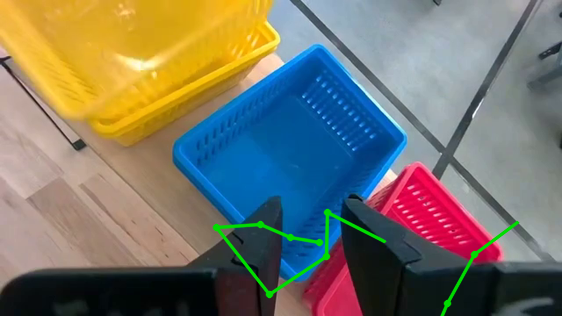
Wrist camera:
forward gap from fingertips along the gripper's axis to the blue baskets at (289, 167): 144mm.
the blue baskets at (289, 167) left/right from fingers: Left by 7mm.
